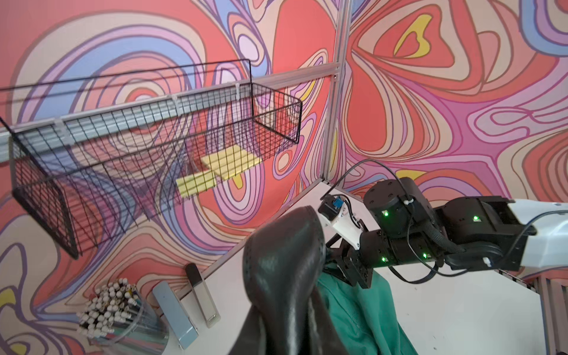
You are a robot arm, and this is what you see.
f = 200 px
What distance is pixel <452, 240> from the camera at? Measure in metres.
0.264
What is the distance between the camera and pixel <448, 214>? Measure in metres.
0.279
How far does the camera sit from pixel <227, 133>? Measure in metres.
0.501
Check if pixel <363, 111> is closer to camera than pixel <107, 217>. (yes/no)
no
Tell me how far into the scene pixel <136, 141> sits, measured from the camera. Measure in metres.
0.369
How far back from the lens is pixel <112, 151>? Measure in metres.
0.349
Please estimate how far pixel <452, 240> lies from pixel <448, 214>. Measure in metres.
0.035
